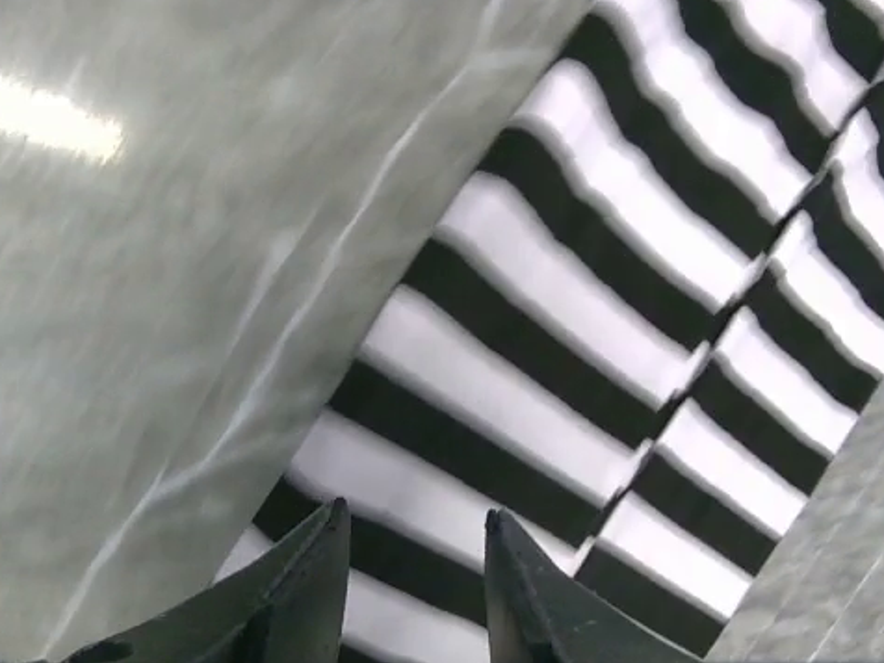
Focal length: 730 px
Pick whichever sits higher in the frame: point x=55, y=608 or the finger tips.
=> The finger tips
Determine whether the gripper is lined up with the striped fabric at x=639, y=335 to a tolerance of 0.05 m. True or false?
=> False
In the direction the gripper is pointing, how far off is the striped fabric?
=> 0.102 m
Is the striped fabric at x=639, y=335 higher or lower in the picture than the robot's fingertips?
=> Higher
